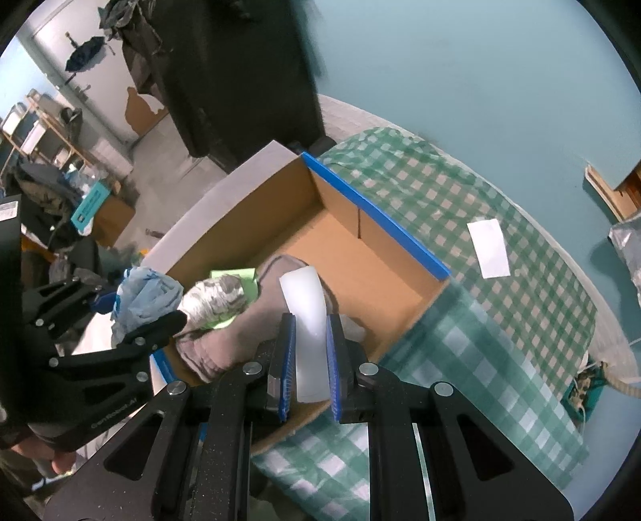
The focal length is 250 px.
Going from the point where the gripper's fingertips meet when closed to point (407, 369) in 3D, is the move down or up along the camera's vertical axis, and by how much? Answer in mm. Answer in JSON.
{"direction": "down", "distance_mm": 107}

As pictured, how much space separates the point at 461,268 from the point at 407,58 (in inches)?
25.22

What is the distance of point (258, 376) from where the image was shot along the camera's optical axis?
75mm

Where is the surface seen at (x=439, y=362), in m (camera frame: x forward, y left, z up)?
(0.275, -0.170, -0.137)

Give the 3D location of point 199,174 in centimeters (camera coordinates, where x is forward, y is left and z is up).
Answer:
(149.8, 76.0, 57.5)

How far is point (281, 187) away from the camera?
311 mm

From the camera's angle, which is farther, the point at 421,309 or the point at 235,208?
the point at 235,208

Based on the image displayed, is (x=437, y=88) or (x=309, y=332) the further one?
(x=437, y=88)

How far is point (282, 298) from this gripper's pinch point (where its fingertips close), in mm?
182

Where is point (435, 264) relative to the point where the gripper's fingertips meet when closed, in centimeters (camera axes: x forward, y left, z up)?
(8.6, -11.8, 3.1)

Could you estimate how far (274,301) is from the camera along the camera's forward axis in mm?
305

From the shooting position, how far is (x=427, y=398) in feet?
0.218

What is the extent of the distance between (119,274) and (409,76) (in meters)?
1.916

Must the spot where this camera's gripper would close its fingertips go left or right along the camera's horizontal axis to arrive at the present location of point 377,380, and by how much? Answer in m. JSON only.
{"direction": "right", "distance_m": 0.021}

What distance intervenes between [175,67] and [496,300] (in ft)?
3.821

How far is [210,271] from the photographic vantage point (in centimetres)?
32.5

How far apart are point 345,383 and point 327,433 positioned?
0.902 ft

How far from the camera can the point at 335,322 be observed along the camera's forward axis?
4.43 inches

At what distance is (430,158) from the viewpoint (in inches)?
28.83

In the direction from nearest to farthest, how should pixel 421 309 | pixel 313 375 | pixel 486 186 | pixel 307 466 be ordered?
pixel 313 375
pixel 421 309
pixel 307 466
pixel 486 186

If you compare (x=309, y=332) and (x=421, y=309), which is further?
(x=421, y=309)

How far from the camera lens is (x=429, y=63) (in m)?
0.462

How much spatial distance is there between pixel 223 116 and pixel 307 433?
0.903 m

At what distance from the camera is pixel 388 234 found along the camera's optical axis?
26.2 cm

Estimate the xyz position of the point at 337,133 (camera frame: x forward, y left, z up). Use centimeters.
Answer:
(109.0, -13.0, 61.0)

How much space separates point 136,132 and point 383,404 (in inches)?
118.62

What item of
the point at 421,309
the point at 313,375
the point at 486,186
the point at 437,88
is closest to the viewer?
the point at 313,375
